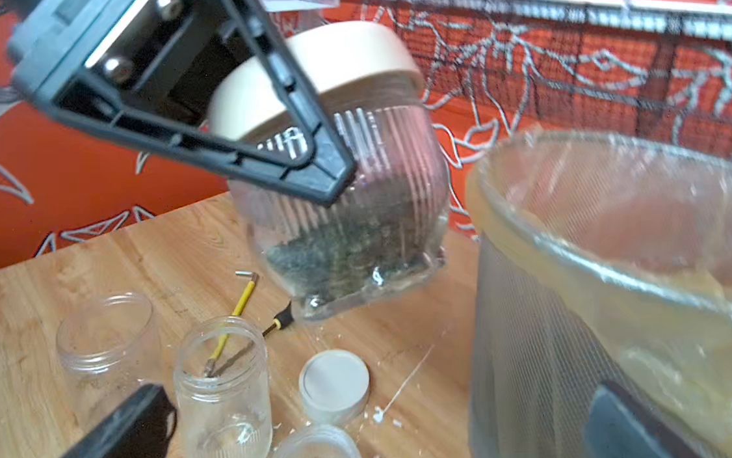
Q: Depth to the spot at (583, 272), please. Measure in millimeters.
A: 251 mm.
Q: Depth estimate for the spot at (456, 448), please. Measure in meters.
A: 0.482 m.
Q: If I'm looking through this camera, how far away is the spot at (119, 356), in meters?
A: 0.421 m.
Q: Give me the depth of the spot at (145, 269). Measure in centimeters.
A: 70.8 cm.
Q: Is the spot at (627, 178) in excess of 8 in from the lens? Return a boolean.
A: True
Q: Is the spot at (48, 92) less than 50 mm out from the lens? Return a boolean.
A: False
